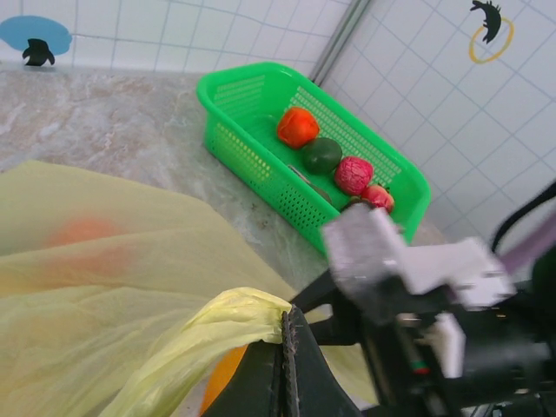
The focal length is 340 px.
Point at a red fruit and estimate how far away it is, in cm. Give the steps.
Location: (354, 171)
Edges: (343, 191), (362, 159)
Size in pixels = √((362 − 343)² + (191 − 159)²) = 37 px
True size ≈ 6.5 cm
Distance = focal length × true size / size in pixels = 340 × 6.5 / 37 = 59.7 cm
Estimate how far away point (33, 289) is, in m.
0.298
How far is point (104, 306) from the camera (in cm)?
31.3
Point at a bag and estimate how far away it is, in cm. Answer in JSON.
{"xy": [120, 301], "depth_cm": 32.5}
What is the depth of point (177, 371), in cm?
8.4
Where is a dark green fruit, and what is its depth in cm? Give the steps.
Location: (323, 152)
Edges: (302, 155), (341, 155)
Size in pixels = 341 − 302 = 39 px
True size ≈ 6.8 cm
Distance = focal length × true size / size in pixels = 340 × 6.8 / 39 = 59.3 cm
